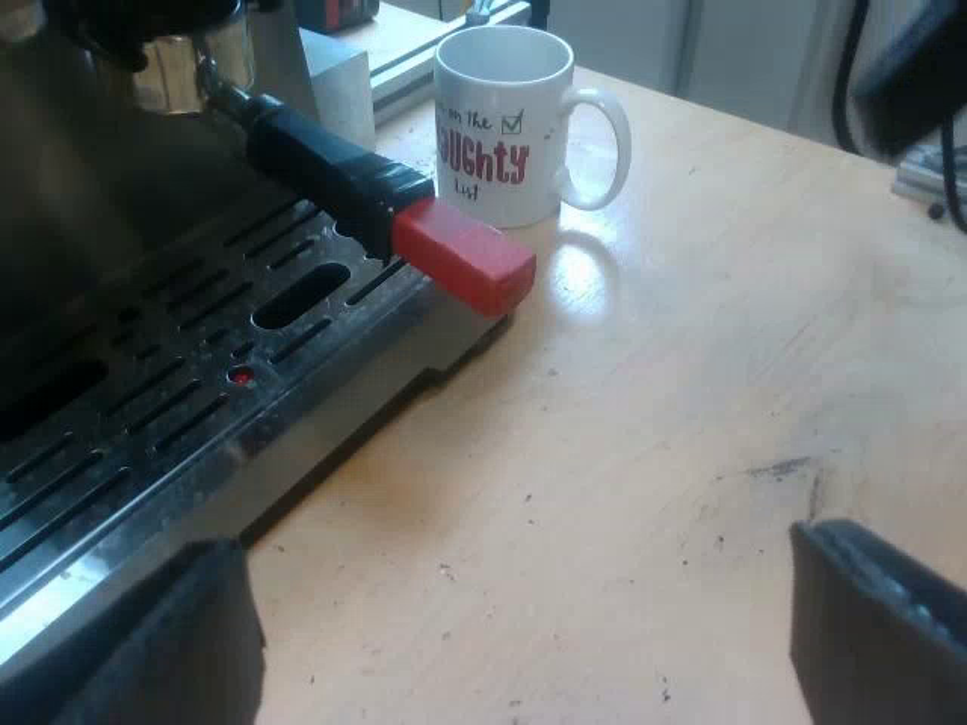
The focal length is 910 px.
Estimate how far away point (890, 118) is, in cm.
23.2
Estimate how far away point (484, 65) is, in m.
0.566
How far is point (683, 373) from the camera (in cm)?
47.4
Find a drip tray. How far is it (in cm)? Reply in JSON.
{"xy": [168, 393], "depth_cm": 37.5}
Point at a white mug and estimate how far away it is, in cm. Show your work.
Position in the image: (506, 129)
Edge pixels: (437, 127), (629, 124)
Span in the image = sqrt((629 - 437)^2 + (127 - 124)^2) = 192 px
Real span: about 11.3 cm
Depth = focal length * real span / span in the image = 910 * 11.3 / 192 = 53.6 cm
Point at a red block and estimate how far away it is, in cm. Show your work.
Position in the image: (464, 257)
Edge pixels: (393, 221), (527, 293)
Span in the image = sqrt((527 - 393)^2 + (293 - 221)^2) = 152 px
Real span: about 5.2 cm
Depth = focal length * real span / span in the image = 910 * 5.2 / 152 = 31.1 cm
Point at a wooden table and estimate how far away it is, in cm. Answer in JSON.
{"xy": [680, 438], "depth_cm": 44.0}
